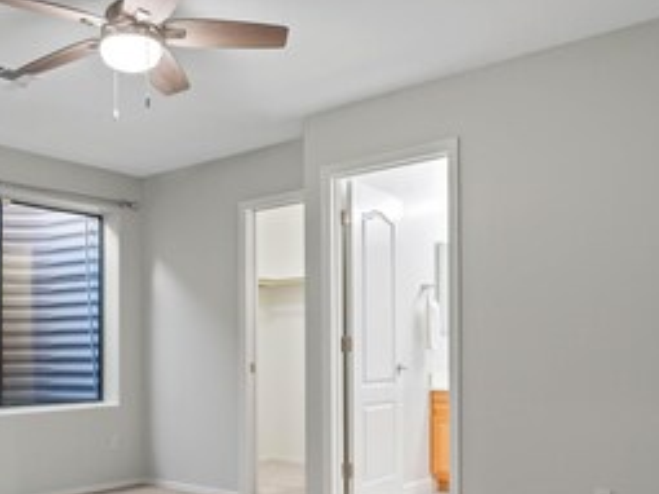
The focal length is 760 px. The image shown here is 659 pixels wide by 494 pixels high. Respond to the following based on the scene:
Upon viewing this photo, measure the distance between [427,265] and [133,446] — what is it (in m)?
2.70

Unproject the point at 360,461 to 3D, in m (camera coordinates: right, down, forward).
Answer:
(0.18, 1.33, 4.59)

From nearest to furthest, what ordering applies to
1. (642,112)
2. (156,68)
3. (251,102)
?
(156,68) → (642,112) → (251,102)

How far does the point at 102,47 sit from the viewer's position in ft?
9.62

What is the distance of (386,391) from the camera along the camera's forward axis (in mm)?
4971

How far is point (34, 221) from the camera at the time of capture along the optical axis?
5.50 meters

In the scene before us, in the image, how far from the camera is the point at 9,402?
16.7ft

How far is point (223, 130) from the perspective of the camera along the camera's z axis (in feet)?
16.3

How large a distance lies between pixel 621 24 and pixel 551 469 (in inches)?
79.4

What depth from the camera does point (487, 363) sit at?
3932mm

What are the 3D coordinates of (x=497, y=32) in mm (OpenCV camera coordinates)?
(713, -924, 3715)

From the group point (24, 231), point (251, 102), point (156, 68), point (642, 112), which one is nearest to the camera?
point (156, 68)

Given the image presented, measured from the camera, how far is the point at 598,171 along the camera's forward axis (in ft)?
12.4

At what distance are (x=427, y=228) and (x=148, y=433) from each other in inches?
108

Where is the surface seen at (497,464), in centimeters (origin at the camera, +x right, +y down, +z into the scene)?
(83, 110, 384)

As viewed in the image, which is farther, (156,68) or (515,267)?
(515,267)

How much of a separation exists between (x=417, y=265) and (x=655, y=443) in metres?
2.57

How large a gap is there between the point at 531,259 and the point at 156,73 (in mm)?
1985

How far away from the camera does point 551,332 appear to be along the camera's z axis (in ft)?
12.4

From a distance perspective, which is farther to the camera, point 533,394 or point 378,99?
point 378,99

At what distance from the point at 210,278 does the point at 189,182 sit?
0.78m

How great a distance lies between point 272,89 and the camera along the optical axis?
14.0 ft

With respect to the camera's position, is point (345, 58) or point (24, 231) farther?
point (24, 231)
